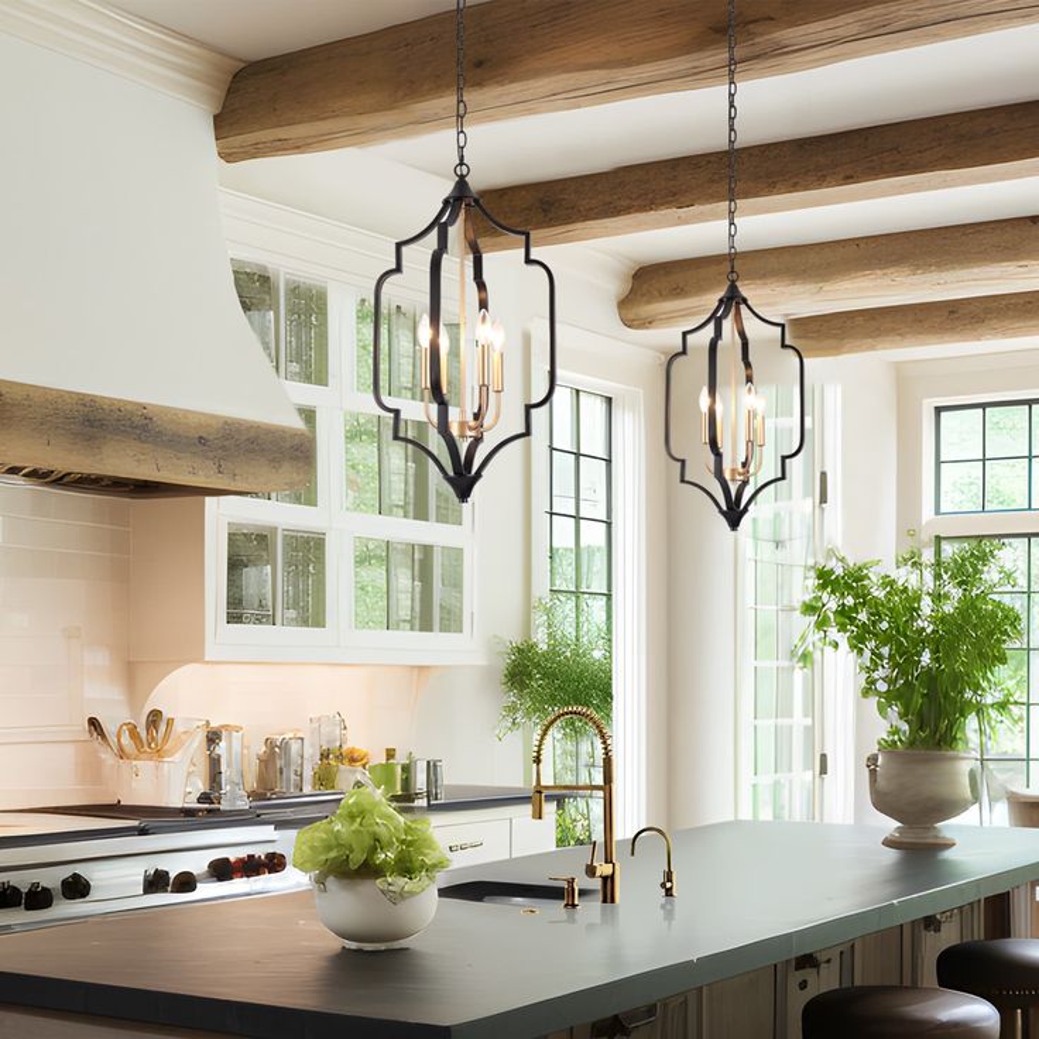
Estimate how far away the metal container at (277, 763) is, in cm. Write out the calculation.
Edge pixels: (280, 734), (280, 794)
Physical size ~ 18.8 cm
Size in the image = 794 - 734 = 60 px
Focal length ~ 1650 px
Depth = focal length * physical size / size in the image = 1650 * 18.8 / 60 = 517.0 cm
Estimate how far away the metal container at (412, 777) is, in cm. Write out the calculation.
Edge pixels: (412, 755), (411, 799)
Physical size ~ 14.0 cm
Size in the image = sqrt((412 - 411)**2 + (799 - 755)**2) = 44 px
Depth = focal length * physical size / size in the image = 1650 * 14.0 / 44 = 525.0 cm
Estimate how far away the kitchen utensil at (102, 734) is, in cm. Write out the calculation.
Edge pixels: (90, 715), (118, 758)
Physical size ~ 14.4 cm
Size in the image = sqrt((118 - 90)**2 + (758 - 715)**2) = 51 px
Depth = focal length * physical size / size in the image = 1650 * 14.4 / 51 = 465.9 cm
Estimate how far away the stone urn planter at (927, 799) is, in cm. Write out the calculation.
Edge pixels: (870, 800), (976, 800)
Physical size ~ 26.9 cm
Size in the image = 976 - 870 = 106 px
Depth = focal length * physical size / size in the image = 1650 * 26.9 / 106 = 418.7 cm
